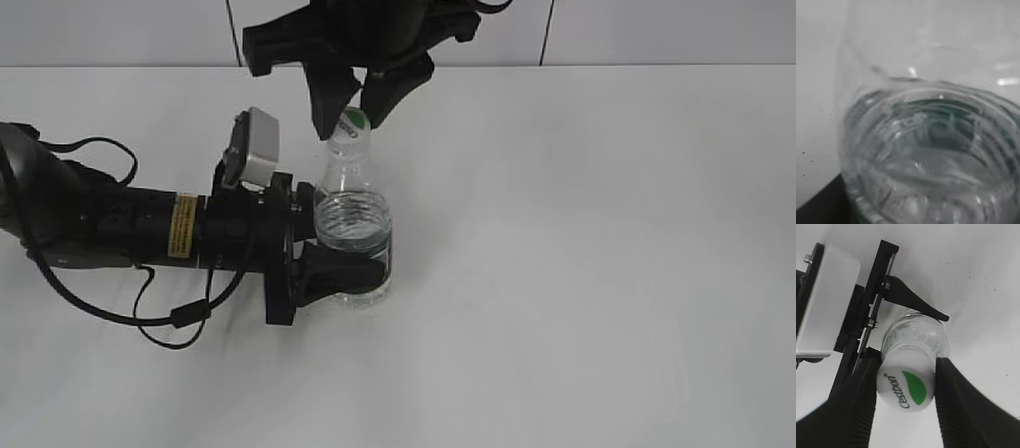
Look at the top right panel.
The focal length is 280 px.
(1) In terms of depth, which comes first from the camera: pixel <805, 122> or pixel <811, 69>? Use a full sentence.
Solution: Of pixel <805, 122> and pixel <811, 69>, nearest the camera position is pixel <805, 122>.
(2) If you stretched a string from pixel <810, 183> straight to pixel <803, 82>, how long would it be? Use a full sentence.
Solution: Pixel <810, 183> and pixel <803, 82> are 0.100 m apart.
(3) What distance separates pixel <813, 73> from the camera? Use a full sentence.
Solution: The distance between the camera and pixel <813, 73> comes out to 0.248 m.
